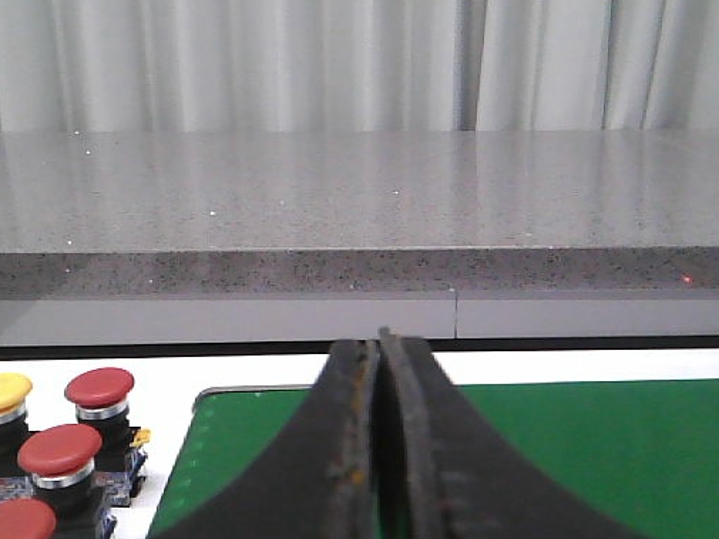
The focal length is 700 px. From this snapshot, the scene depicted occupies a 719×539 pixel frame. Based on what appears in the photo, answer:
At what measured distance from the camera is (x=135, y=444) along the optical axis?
0.429 metres

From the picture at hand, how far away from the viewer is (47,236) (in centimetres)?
61.8

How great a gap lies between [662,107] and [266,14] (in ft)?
2.203

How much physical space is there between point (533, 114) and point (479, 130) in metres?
0.093

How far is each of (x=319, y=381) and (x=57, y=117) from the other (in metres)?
1.179

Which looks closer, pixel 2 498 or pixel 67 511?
pixel 67 511

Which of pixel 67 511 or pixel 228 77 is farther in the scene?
pixel 228 77

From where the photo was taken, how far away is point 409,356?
4.39 inches

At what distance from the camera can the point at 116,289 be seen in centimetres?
59.1

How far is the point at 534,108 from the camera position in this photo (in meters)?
1.149

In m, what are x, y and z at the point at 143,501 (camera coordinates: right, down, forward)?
(-0.129, 0.138, 0.434)

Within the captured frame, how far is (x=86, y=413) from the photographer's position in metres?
0.407

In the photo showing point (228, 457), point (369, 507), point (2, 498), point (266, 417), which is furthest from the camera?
point (2, 498)

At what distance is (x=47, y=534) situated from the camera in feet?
1.000

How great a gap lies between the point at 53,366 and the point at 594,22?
930 mm

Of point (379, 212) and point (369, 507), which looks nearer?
point (369, 507)

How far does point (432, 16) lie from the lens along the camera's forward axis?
1.100 meters

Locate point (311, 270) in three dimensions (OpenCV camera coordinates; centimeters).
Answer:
(-4.0, 0.1, 58.1)

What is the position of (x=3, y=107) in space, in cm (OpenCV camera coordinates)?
(-57.5, -26.3, 113.7)

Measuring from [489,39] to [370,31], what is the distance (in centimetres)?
19.2

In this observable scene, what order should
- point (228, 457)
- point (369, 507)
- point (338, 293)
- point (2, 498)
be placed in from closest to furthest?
point (369, 507)
point (228, 457)
point (2, 498)
point (338, 293)

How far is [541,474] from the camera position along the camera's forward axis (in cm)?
7.8

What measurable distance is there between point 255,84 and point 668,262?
76.7 cm
